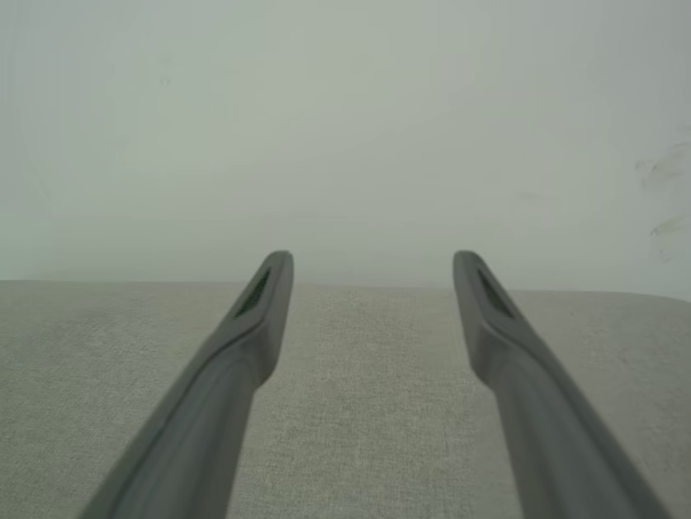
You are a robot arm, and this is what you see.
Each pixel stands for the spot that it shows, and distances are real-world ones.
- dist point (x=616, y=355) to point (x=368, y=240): 15.4 in
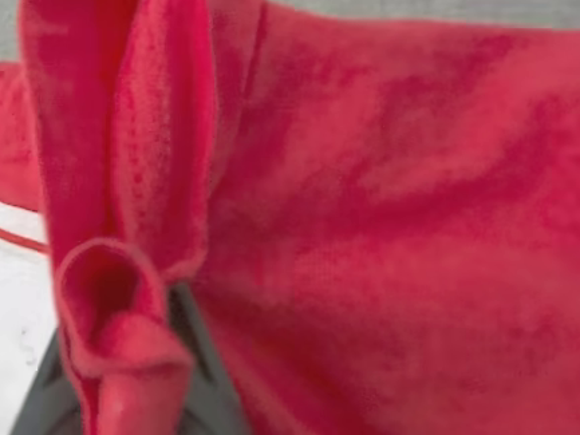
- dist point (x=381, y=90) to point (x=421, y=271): 1.7 in
